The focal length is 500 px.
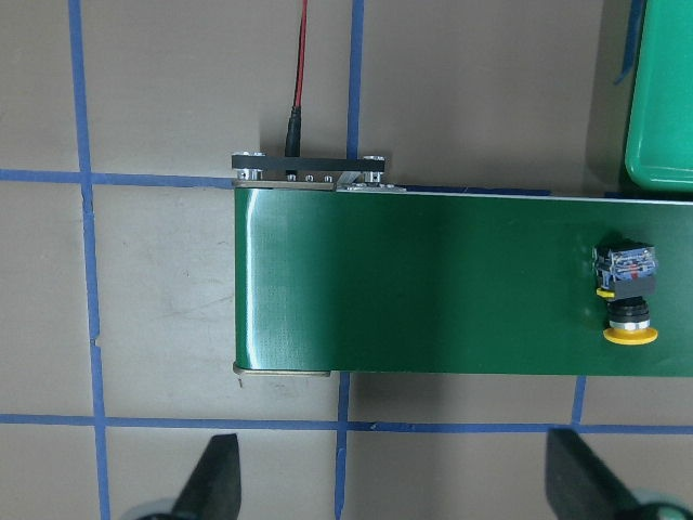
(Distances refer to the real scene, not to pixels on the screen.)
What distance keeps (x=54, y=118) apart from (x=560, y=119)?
1.492 ft

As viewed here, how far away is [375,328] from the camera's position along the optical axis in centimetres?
41.6

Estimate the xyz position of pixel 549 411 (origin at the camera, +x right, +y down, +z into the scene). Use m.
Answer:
(0.207, 0.154, 0.519)

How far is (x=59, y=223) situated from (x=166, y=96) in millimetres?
154

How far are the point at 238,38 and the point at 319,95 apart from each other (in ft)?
0.28

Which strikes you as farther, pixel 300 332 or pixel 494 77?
pixel 494 77

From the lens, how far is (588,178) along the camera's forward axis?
472 mm

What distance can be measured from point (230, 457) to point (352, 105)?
1.220ft

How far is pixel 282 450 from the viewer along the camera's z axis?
0.52 m

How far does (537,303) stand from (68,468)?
487 mm

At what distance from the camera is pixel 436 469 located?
1.731 ft

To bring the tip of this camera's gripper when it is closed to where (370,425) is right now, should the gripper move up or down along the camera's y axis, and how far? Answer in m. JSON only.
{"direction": "down", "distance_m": 0.110}

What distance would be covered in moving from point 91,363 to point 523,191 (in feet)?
1.47

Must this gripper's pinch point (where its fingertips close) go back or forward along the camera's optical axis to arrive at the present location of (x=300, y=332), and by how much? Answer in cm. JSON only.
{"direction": "forward", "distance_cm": 25.3}

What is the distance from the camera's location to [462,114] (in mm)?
456

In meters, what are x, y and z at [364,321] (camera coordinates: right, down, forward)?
(0.012, 0.049, 0.414)

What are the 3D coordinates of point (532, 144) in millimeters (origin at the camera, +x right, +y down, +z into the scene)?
(169, -109, 464)

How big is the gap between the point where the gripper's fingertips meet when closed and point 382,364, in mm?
262

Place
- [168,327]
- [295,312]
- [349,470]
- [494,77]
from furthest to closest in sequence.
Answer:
[349,470] > [168,327] > [494,77] > [295,312]

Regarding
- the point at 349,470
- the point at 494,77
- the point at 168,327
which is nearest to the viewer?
the point at 494,77

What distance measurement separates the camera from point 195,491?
11.5cm

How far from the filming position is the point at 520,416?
518mm

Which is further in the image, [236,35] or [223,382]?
[223,382]

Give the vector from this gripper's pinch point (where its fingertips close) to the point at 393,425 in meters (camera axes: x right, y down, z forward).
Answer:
(0.033, 0.110, 0.355)

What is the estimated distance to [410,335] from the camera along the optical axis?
1.371 feet

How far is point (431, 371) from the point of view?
424 mm
